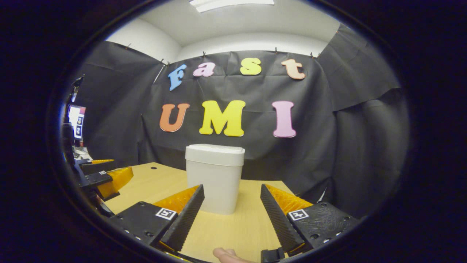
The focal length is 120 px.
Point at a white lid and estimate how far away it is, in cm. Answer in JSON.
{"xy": [208, 153], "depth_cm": 34.2}
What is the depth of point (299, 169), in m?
0.73
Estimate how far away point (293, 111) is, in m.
0.75
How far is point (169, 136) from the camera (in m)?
0.92
